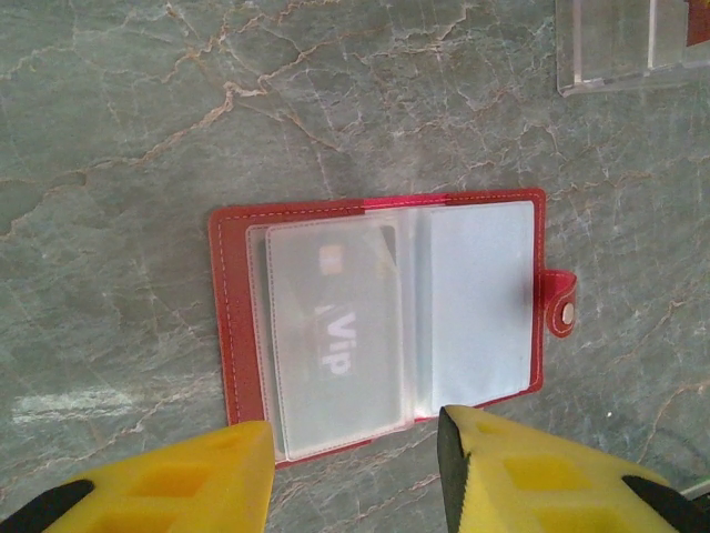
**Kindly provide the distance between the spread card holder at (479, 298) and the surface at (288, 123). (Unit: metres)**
0.112 m

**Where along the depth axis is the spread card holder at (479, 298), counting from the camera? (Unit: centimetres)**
19.8 cm

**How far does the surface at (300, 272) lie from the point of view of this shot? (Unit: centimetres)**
15.9 cm

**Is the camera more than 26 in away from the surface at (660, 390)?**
no

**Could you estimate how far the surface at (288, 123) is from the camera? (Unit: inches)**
6.3 in

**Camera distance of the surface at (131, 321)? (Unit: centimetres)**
14.8 cm

